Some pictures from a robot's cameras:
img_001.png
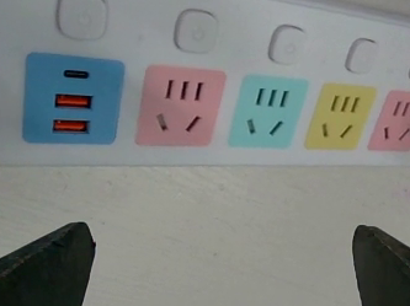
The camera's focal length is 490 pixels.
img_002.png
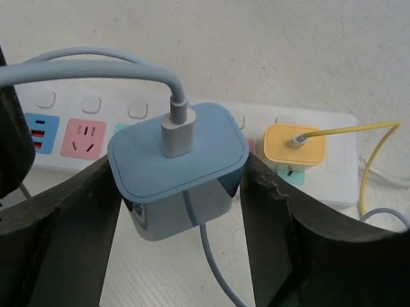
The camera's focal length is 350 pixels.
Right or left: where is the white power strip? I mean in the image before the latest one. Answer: left
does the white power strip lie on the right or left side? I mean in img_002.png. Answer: left
